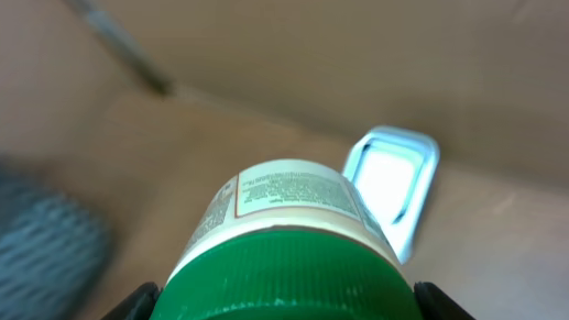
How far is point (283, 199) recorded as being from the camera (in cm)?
9.3

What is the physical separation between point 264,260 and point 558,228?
411mm

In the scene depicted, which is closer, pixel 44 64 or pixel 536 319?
pixel 536 319

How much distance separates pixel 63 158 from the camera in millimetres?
783

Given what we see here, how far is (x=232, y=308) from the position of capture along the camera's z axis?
62mm

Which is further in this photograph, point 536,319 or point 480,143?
point 480,143

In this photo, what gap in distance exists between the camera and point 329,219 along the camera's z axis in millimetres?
85

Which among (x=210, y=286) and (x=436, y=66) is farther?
(x=436, y=66)

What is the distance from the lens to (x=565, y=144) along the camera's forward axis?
35.2 centimetres

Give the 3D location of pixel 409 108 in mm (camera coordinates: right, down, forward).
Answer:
(154, -63, 435)

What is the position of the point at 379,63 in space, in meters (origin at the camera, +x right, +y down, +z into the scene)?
(0.106, -0.108, 0.397)

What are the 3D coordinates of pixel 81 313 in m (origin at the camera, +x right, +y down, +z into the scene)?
(-0.298, 0.227, 0.525)

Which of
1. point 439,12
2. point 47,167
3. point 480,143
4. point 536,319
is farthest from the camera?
point 47,167

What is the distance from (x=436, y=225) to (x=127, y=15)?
0.605m

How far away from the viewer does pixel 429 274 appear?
1.259ft

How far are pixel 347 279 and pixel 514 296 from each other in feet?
1.204

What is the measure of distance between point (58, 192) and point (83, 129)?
0.384 metres

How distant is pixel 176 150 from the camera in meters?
0.663

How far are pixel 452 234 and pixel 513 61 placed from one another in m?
0.194

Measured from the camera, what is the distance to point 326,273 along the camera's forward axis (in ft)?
0.224

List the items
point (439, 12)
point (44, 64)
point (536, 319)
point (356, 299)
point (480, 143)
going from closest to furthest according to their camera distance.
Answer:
point (356, 299) < point (439, 12) < point (536, 319) < point (480, 143) < point (44, 64)

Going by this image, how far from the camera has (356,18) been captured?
14.20 inches

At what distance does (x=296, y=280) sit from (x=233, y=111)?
610 millimetres
